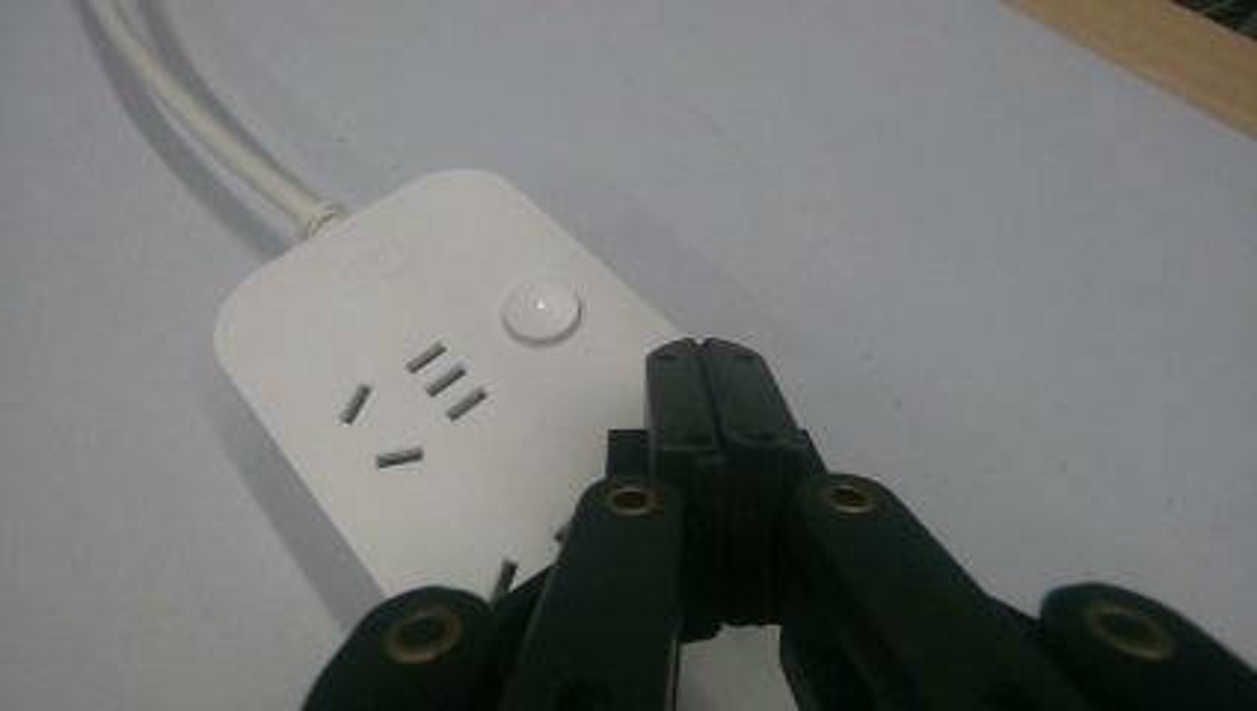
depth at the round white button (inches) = 5
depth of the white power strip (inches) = 5
